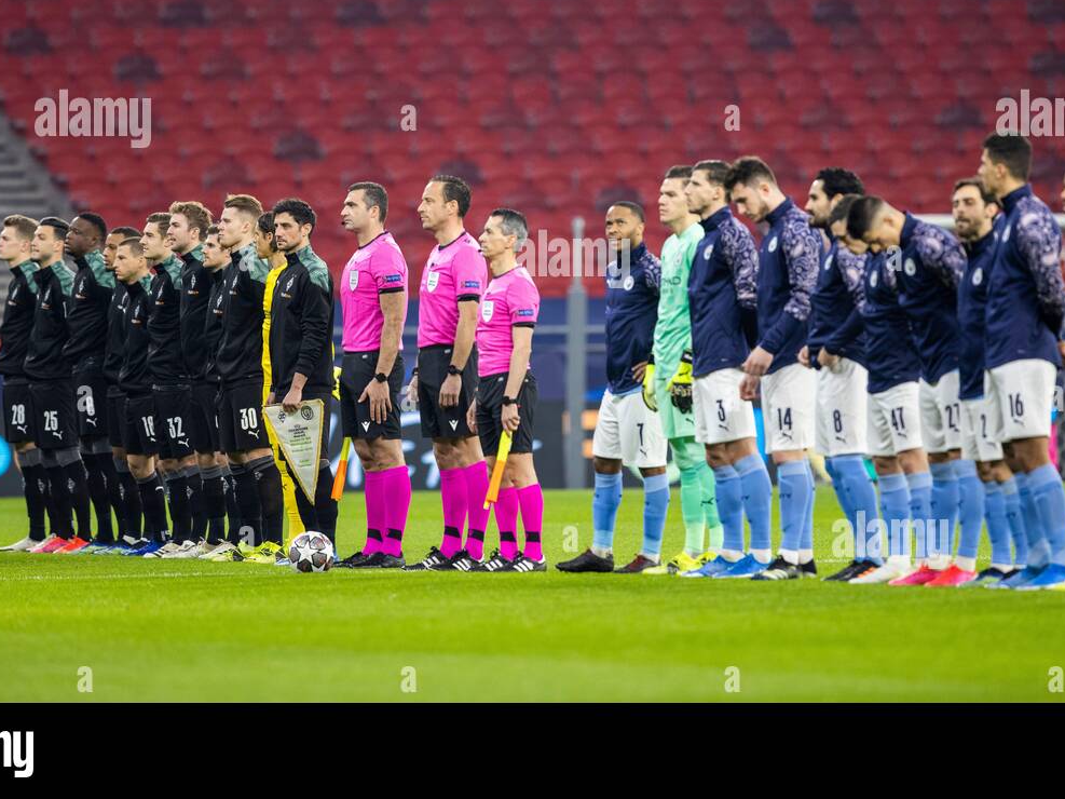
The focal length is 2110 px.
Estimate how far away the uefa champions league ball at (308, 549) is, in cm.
1238.3
